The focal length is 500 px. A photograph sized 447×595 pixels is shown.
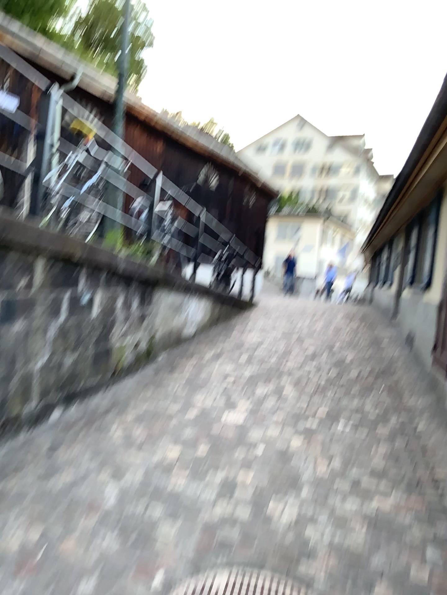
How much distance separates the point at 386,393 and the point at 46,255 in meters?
3.33

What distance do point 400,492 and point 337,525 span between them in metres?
0.62

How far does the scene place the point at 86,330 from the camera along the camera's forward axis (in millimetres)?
3904

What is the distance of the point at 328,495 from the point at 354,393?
1991 millimetres

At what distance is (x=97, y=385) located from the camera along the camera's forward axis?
418 centimetres

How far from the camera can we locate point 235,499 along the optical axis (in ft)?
8.58

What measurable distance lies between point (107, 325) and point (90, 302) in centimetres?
39

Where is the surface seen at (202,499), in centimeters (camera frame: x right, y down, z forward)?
(-10, 109, 259)

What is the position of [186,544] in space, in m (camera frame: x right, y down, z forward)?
(-0.16, 1.13, 2.21)

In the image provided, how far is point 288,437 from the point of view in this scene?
3.52 metres

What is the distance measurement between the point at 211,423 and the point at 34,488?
4.61 feet

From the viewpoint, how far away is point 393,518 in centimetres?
261

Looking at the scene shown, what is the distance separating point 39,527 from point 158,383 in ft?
7.26

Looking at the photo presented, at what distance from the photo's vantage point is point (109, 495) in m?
2.54

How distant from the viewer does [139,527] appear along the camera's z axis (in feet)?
7.56

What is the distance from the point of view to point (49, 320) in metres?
3.39

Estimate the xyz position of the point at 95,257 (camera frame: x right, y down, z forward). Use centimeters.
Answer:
(-100, -26, 390)

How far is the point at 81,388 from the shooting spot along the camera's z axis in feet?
12.9
